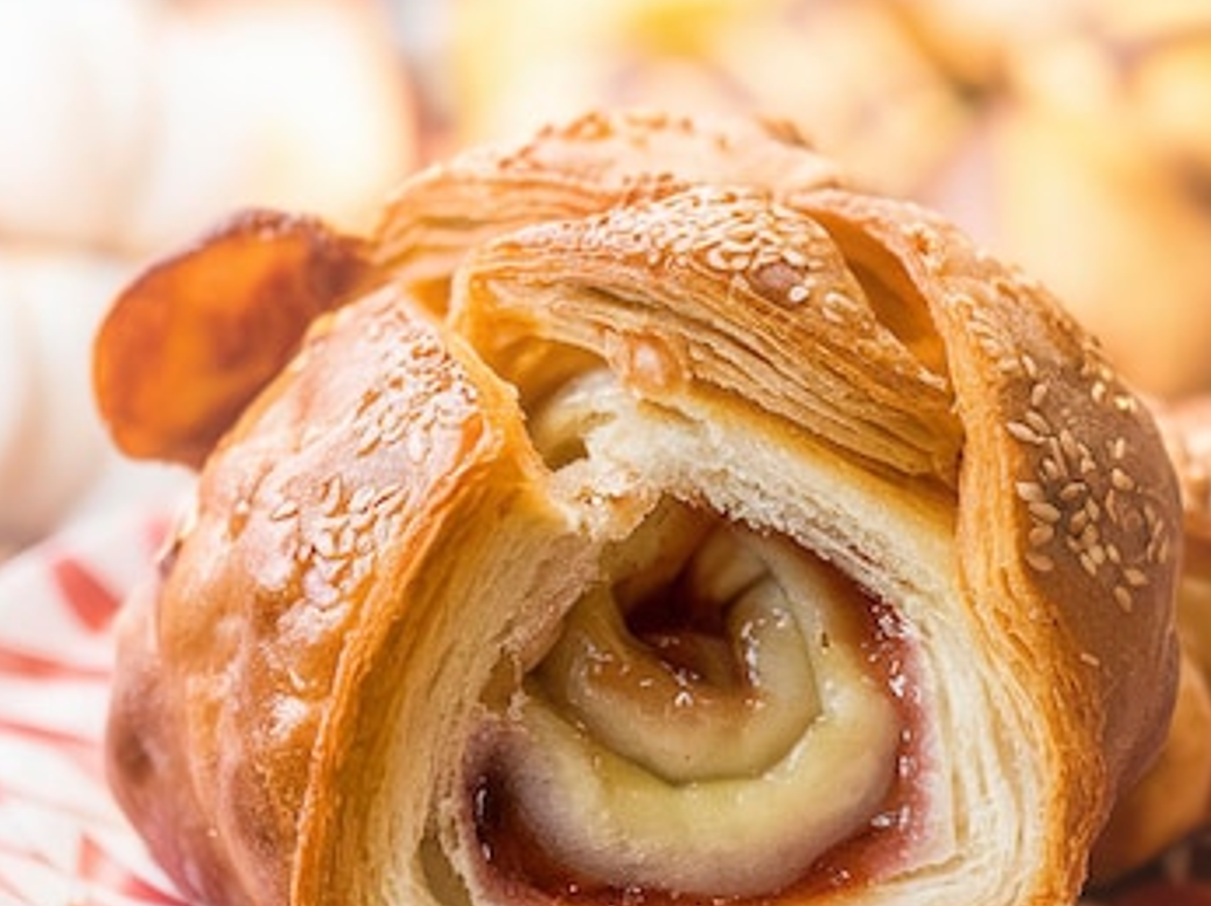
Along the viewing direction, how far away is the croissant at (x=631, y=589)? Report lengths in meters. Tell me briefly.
Approximately 0.366 meters.
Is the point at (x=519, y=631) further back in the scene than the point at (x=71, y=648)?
no
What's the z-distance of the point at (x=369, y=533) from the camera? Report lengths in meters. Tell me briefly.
0.349 meters from the camera.
